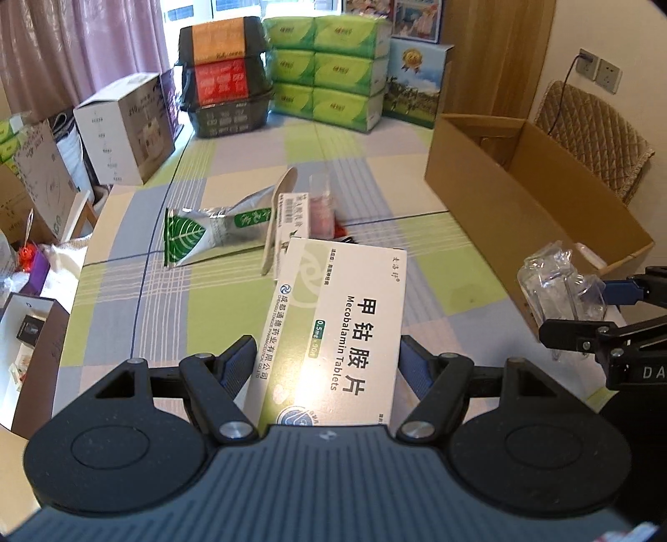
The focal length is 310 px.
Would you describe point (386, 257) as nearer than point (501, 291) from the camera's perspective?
Yes

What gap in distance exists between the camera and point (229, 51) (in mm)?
468

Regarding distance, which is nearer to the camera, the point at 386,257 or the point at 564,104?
the point at 386,257

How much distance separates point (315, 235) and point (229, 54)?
1.363 feet

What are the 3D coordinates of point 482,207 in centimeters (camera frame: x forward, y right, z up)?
(37.2, 20.4, 7.7)

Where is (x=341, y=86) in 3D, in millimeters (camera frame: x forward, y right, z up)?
(560, 27, 364)

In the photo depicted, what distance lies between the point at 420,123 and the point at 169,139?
55.8 cm

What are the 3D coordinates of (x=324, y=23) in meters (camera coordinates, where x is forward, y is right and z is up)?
(0.470, -0.006, 0.468)

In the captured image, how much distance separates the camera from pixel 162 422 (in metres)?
0.056

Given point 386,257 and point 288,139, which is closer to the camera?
point 386,257

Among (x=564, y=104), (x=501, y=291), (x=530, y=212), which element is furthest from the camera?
(x=564, y=104)

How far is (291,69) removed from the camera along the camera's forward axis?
0.580m

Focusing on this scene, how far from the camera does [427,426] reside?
6.1cm

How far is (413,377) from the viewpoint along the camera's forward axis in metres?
0.121

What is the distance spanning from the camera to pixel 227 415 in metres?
0.065

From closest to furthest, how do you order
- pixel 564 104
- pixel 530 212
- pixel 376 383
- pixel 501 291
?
pixel 376 383 → pixel 530 212 → pixel 501 291 → pixel 564 104

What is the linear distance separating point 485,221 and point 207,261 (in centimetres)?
37.0

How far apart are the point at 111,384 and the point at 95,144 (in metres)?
0.572

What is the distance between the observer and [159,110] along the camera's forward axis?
484 mm

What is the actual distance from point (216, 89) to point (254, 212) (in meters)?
0.329

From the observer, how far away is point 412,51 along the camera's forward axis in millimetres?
534

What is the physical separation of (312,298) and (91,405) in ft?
0.386

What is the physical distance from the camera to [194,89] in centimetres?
50.6
